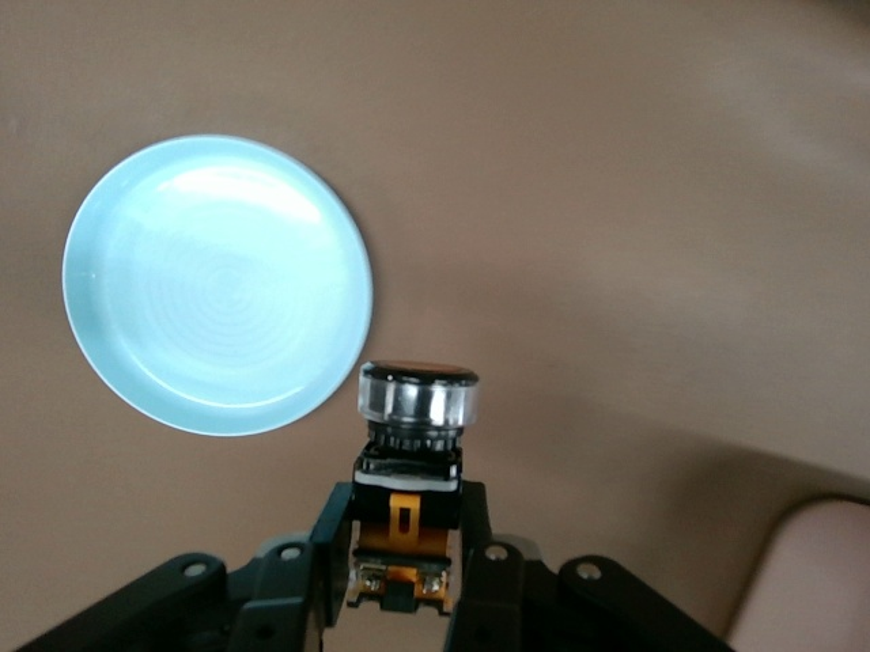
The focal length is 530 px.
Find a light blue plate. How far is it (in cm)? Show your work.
Pixel: (219, 275)
Edges: (64, 285), (371, 285)
Size in pixels = 371 - 64 = 307 px
Actual size ≈ 18.6 cm
Depth = focal length · actual size / size in pixels = 530 · 18.6 / 307 = 32.1 cm
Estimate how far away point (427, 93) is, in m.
0.327
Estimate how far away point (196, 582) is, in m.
0.105
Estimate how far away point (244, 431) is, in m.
0.341
